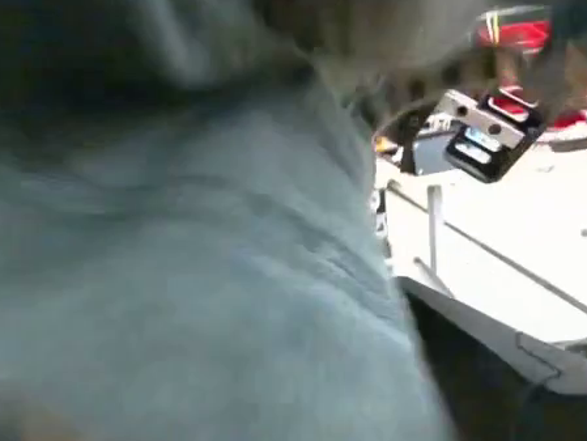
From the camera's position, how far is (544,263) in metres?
2.88

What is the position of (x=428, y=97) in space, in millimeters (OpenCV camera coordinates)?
(70, -65, 230)

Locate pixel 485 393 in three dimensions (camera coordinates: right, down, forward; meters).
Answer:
(0.030, 0.027, 0.070)

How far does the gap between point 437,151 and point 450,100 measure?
2215mm

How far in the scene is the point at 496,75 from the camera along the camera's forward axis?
0.805 feet

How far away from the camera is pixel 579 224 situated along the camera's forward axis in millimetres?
3351

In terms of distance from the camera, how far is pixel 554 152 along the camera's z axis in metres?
2.40

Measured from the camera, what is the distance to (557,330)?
2207mm

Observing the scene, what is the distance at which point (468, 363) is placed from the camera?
0.242 ft

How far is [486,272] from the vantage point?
286.1 centimetres

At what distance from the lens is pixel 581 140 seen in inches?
97.38

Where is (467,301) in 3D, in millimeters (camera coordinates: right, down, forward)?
(1007, 475, 2569)

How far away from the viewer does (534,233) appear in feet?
10.90
